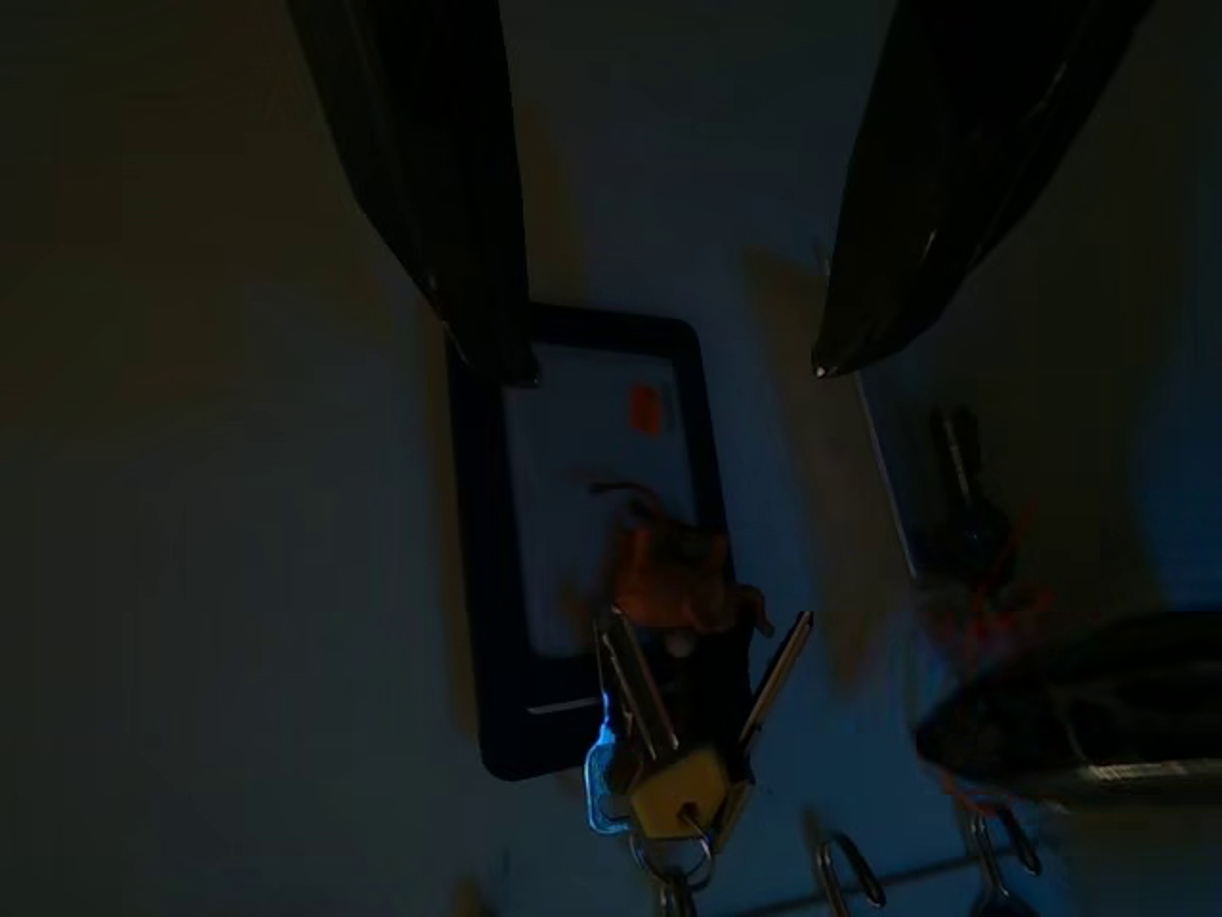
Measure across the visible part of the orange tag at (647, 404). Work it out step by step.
Real span ≈ 1.2 cm
Opposite edges: (647, 386), (647, 434)
Apparent span = 434 - 386 = 48 px
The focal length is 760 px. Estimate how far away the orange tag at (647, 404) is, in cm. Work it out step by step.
Distance = focal length · real span / apparent span = 760 · 1.2 / 48 = 19.0 cm
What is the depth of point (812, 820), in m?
0.17
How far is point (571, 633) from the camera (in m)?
0.15
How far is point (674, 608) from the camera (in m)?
0.15
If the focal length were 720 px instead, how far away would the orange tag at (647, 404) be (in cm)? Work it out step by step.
Distance = focal length · real span / apparent span = 720 · 1.2 / 48 = 18.0 cm
